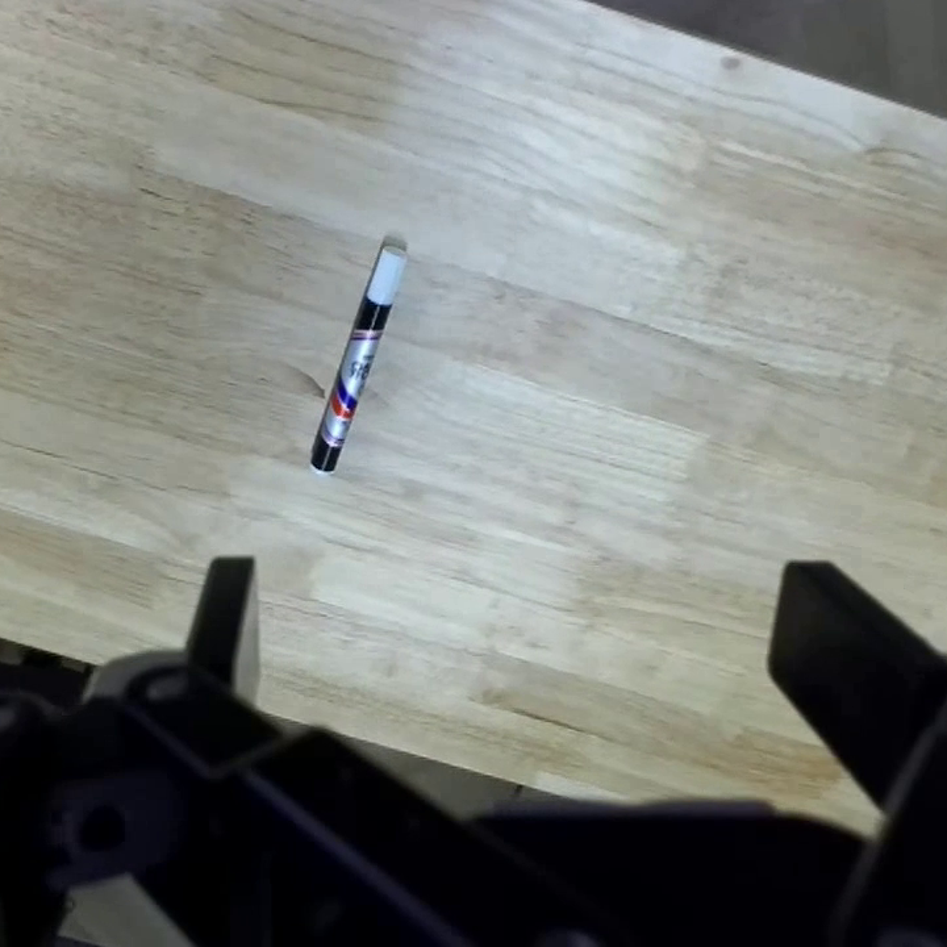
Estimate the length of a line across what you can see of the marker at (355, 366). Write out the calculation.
Actual size ≈ 14.7 cm
Endpoints: (320, 471), (399, 238)
Apparent size = √((399 − 320)² + (471 − 238)²) = 246 px
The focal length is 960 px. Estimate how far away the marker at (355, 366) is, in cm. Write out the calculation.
Distance from the camera = focal length × actual size ÷ apparent size = 960 × 14.7 ÷ 246 = 57.4 cm
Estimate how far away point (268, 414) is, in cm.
58.6
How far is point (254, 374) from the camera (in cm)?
57.2
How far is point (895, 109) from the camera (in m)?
0.454
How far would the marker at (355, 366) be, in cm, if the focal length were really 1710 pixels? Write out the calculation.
Distance from the camera = focal length × actual size ÷ apparent size = 1710 × 14.7 ÷ 246 = 102.2 cm
